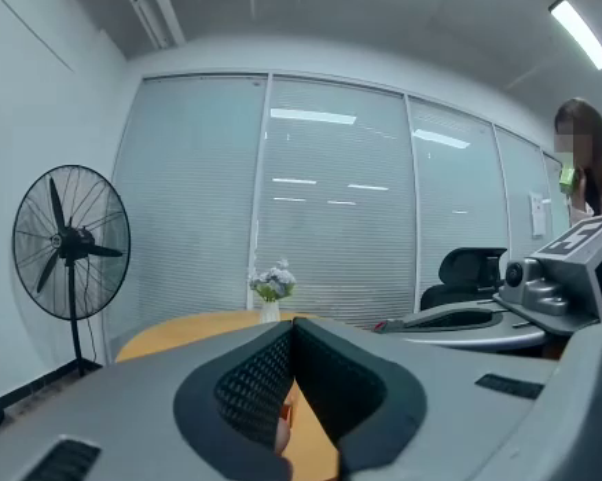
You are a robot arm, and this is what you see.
At which pixel can you see any table, and how far away, in m? Format: JSON
=> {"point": [182, 336], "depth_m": 0.74}
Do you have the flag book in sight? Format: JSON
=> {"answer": false}
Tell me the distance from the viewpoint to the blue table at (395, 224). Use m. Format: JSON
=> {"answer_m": null}
